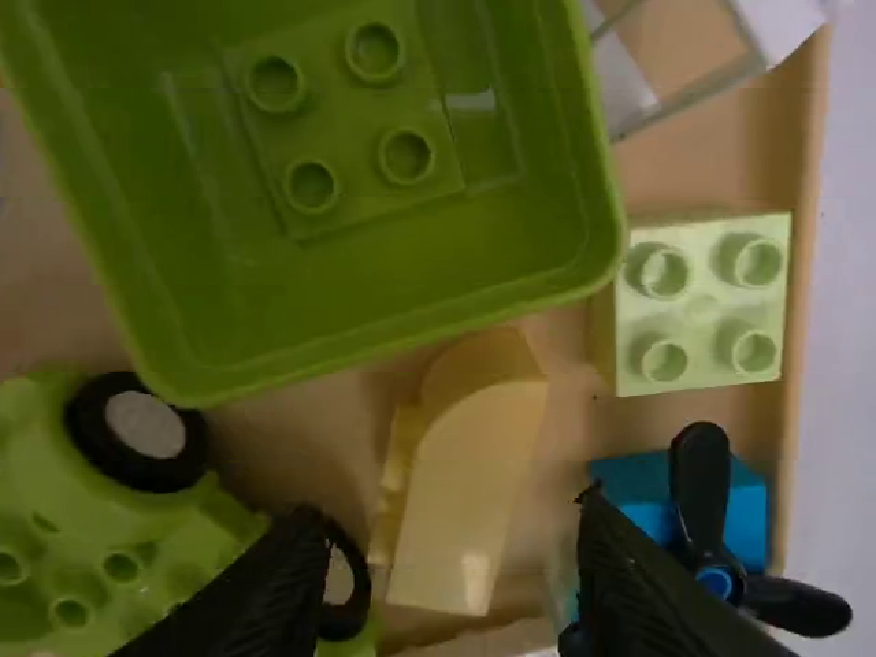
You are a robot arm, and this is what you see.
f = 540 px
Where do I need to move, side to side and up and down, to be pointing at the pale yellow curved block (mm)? right: 3 millimetres, then up: 7 millimetres
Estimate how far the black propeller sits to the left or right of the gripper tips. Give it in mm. right: 49 millimetres
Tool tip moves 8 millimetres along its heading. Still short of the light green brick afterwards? yes
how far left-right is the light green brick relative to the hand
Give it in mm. right: 45 millimetres
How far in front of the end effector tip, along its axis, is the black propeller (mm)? 6 millimetres
